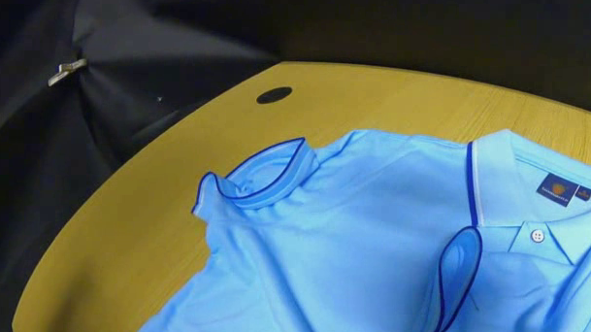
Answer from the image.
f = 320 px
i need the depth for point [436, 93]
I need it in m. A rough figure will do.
0.34 m
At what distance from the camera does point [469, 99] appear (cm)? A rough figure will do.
31 cm
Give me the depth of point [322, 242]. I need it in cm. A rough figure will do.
21 cm
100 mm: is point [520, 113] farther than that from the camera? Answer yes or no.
Yes
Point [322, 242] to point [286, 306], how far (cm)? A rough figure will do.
6 cm
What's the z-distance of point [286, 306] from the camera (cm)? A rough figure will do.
17 cm
